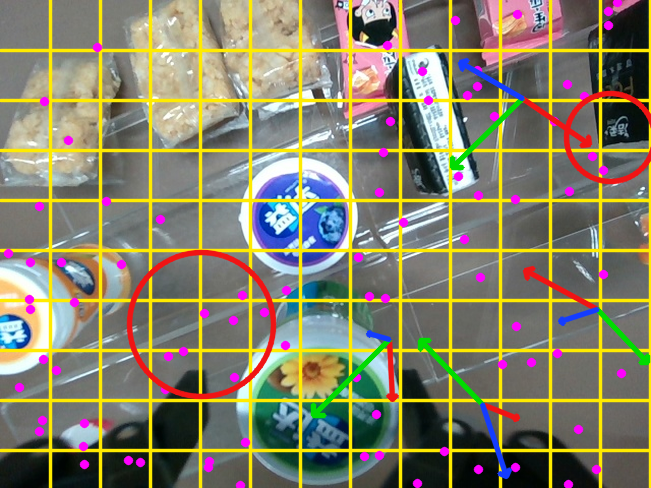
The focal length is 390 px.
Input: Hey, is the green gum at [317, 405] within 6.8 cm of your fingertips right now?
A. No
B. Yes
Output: B
